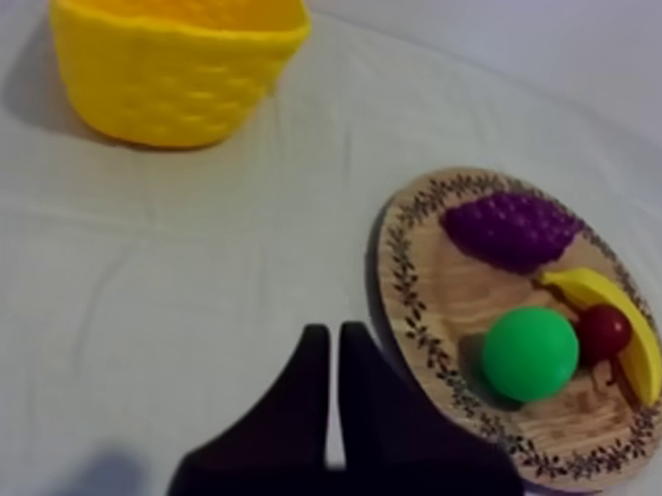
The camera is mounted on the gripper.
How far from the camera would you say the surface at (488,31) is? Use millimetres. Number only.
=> 688
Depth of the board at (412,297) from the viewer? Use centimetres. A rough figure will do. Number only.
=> 36
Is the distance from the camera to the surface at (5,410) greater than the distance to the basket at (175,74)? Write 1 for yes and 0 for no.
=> 0
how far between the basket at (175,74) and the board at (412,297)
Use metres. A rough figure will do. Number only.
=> 0.23
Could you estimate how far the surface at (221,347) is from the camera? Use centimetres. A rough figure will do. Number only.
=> 30
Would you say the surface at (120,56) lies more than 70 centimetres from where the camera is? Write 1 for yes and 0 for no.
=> 0
